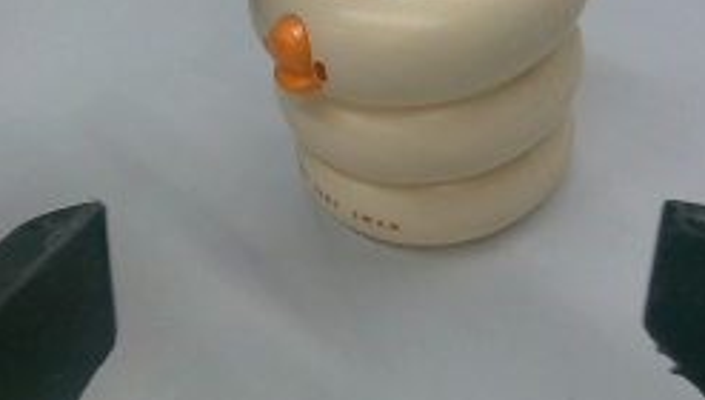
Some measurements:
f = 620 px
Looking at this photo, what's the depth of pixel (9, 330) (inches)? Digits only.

2.6

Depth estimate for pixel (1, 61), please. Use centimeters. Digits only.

36.4

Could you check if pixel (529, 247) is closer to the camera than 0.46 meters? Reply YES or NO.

YES.

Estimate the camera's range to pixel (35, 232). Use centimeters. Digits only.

7.9

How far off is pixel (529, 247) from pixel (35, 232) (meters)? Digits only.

0.173

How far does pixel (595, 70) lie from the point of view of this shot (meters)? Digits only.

0.272

